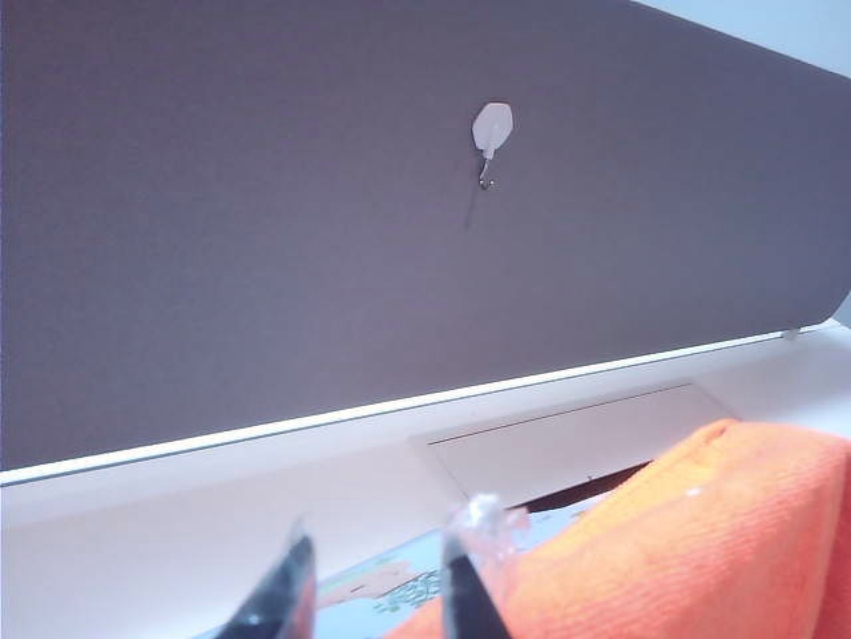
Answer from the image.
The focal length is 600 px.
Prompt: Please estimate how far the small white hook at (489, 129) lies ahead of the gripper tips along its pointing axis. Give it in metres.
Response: 0.339 m

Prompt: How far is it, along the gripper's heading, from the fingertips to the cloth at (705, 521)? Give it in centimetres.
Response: 5.1 cm

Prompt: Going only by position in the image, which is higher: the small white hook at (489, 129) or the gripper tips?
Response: The small white hook at (489, 129)

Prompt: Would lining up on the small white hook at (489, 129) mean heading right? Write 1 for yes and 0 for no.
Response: 1

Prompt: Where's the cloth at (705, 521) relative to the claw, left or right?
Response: Right

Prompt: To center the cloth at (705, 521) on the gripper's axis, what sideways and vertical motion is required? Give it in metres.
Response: Right by 0.080 m, down by 0.045 m

